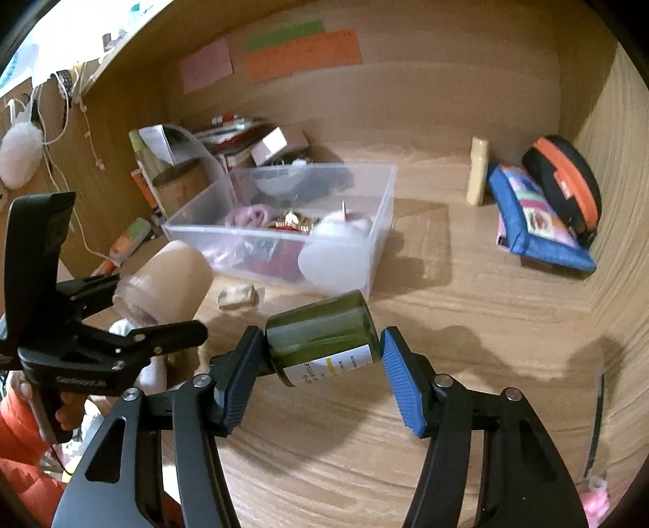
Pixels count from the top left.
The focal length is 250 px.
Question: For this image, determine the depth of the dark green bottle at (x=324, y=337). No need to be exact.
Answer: Looks like 4 inches.

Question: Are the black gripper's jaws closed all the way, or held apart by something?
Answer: Held apart, around a green container

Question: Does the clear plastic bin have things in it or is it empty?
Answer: It has things in it

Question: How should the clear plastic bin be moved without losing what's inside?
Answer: Keep it level and lift it slowly, since its top is open and it holds loose items.

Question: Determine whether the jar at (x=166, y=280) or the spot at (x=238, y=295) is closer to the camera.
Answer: Should be the jar.

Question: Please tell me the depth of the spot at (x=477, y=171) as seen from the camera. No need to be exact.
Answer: Roughly 11 inches.

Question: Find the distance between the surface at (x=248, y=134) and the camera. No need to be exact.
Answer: Estimated at 14 inches.

